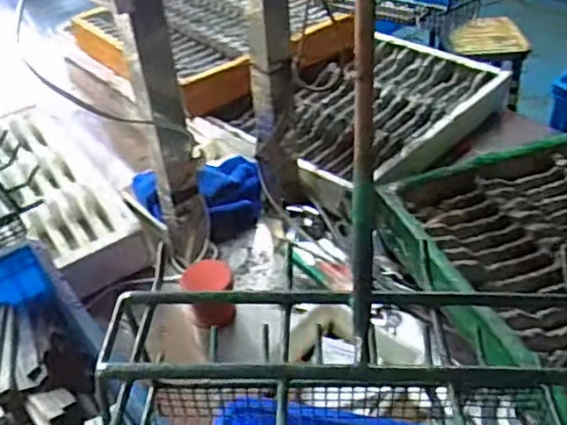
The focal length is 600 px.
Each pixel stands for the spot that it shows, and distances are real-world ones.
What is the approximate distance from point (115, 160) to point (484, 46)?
113.5 cm

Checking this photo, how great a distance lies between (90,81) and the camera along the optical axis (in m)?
1.546

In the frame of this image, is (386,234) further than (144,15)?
Yes

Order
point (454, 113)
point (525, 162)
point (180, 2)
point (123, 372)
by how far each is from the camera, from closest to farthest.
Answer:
point (123, 372) < point (525, 162) < point (454, 113) < point (180, 2)

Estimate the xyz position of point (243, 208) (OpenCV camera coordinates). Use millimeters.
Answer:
(-73, -7, 1081)

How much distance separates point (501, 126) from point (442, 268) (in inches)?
22.62

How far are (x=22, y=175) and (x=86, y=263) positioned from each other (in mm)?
345

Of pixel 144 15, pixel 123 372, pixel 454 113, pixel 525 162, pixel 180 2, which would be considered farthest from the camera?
pixel 180 2

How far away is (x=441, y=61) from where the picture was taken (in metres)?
1.339

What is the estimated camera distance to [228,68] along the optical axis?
1210 mm

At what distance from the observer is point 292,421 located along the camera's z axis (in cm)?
48.8

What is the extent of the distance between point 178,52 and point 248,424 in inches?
40.59

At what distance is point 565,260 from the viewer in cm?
87.4

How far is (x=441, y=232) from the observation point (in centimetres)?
94.4

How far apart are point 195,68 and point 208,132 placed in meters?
0.147

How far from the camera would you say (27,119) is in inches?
52.95

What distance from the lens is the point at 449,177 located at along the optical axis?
1052 mm

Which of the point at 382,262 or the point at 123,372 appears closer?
the point at 123,372

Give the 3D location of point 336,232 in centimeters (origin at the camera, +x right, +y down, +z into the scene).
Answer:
(8.8, 3.3, 100.8)

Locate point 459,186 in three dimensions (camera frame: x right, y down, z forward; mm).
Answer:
(301, -44, 1032)

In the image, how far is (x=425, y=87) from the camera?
130.4 centimetres

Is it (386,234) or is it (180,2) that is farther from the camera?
(180,2)

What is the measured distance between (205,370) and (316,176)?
29.29 inches
